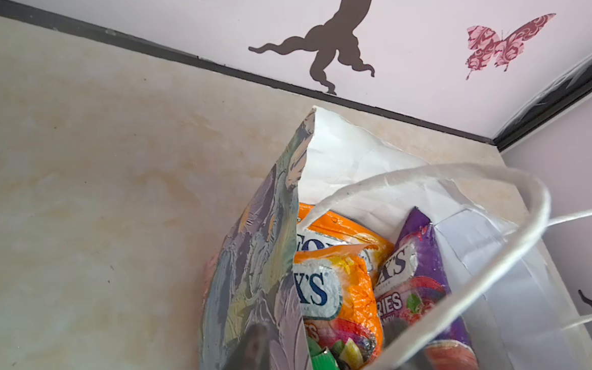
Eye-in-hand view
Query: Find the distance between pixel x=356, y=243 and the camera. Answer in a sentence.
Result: The scene depth at pixel x=356, y=243 is 30.5 cm.
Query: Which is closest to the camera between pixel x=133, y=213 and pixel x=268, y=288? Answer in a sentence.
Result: Between pixel x=133, y=213 and pixel x=268, y=288, the lens is nearest to pixel x=268, y=288.
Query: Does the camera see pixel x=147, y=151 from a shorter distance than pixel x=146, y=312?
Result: no
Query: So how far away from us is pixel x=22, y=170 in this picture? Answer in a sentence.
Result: The range from the camera to pixel x=22, y=170 is 36.0 cm.
